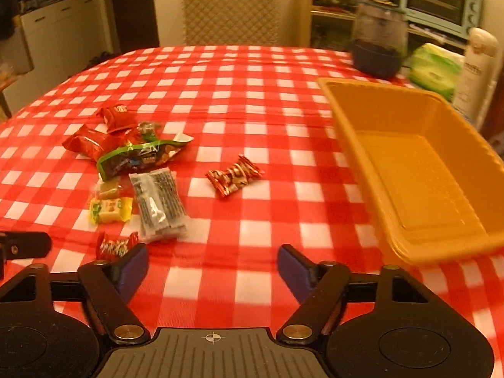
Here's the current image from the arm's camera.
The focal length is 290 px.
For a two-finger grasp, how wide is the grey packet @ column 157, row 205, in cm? 3.9 cm or so.
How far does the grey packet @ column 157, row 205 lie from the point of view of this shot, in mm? Close to 252 mm.
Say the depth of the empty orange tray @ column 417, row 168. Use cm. Somewhere near 29.8 cm.
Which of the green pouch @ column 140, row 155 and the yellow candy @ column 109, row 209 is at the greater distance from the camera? The green pouch is deeper.
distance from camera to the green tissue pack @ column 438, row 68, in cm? 45.0 cm from the camera.
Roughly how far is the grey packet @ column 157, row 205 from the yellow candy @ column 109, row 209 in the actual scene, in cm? approx 5.4 cm
